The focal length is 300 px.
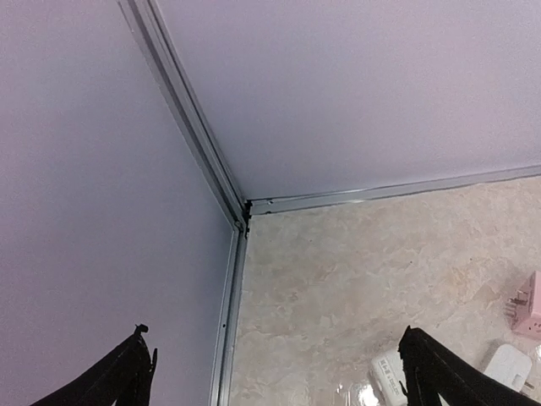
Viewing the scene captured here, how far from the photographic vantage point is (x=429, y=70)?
333mm

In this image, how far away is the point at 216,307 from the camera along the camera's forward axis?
0.427 meters

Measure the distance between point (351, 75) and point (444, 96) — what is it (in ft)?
0.467

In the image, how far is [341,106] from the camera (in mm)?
389

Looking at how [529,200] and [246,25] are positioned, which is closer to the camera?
[246,25]

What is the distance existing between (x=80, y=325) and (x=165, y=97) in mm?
291

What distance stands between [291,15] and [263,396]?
447mm

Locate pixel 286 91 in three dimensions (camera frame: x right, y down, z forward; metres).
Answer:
(0.019, -0.148, 0.379)

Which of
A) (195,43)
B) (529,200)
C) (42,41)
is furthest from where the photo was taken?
(529,200)

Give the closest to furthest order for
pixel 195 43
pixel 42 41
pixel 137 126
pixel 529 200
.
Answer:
pixel 42 41 < pixel 137 126 < pixel 195 43 < pixel 529 200

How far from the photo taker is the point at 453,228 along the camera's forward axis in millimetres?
381

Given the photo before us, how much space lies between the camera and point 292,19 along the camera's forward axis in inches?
12.08

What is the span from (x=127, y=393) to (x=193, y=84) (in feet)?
1.241

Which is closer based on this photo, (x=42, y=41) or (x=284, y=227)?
(x=42, y=41)

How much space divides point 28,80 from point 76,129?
0.063m

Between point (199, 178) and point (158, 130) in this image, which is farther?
point (199, 178)

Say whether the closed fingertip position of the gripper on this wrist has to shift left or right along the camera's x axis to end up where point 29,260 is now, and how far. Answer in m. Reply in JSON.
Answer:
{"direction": "left", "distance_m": 0.167}

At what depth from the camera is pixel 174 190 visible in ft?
1.205

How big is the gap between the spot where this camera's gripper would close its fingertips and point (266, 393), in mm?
270

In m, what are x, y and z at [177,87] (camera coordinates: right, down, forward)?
(-0.122, -0.151, 0.357)

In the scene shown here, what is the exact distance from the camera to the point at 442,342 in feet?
0.935

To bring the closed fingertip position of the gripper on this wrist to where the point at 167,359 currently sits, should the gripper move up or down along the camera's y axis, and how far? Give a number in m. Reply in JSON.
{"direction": "down", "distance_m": 0.123}

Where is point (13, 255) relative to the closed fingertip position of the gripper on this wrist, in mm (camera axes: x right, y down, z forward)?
(-170, -16, 49)

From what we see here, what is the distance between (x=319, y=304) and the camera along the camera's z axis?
36.7 cm

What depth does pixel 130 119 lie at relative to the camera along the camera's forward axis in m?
0.289

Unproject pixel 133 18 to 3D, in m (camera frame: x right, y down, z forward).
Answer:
(-0.164, -0.221, 0.283)

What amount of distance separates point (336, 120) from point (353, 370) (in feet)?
1.072
